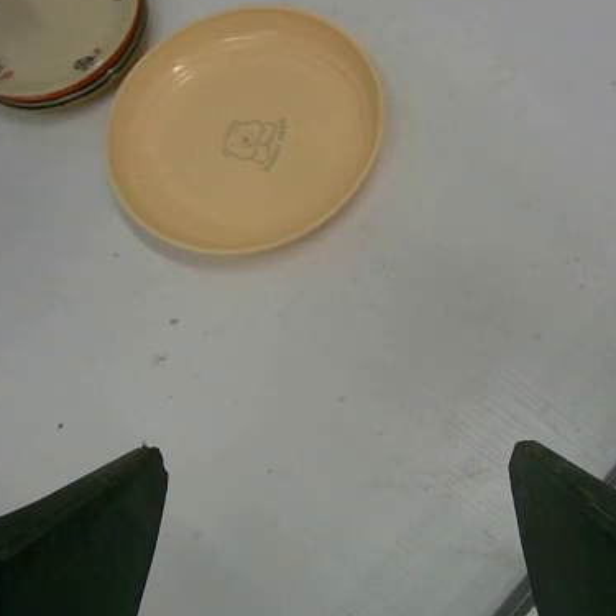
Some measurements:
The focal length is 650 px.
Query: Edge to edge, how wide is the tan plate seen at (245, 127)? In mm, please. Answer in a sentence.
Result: The tan plate seen at (245, 127) is roughly 196mm across.
